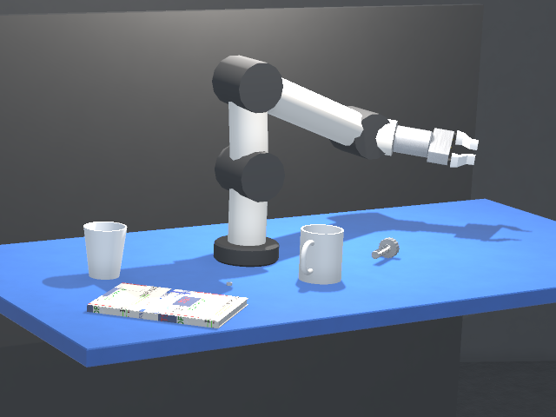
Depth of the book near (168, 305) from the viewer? 2.98 m
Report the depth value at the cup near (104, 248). 3.15 m
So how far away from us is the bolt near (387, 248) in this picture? 3.40 m
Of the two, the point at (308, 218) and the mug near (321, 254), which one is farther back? The point at (308, 218)
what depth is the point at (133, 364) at 3.68 m
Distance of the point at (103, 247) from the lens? 3.15 m
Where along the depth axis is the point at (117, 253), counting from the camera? 3.17 m
